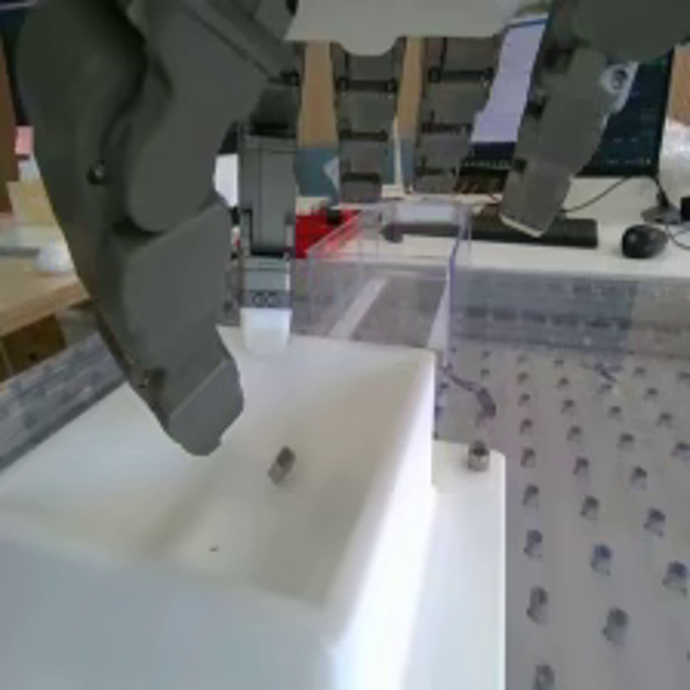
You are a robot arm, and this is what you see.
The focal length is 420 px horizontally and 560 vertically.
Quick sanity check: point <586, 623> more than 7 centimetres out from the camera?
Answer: Yes
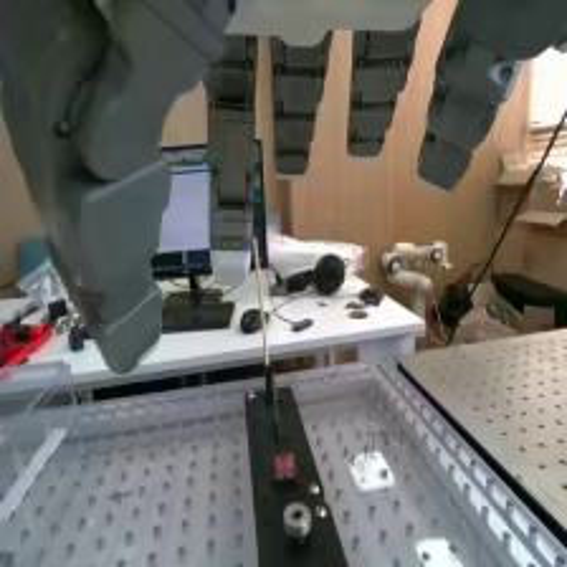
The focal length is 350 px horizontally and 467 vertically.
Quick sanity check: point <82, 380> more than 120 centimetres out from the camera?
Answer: No
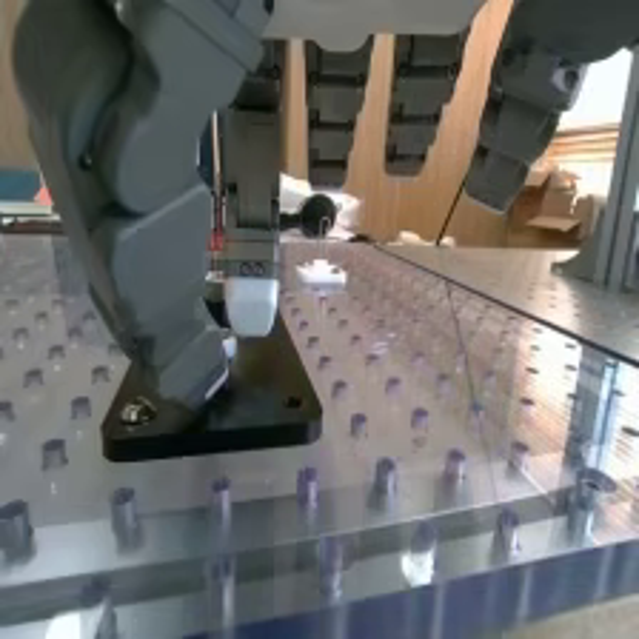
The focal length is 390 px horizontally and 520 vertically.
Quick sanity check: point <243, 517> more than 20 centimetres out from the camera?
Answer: No
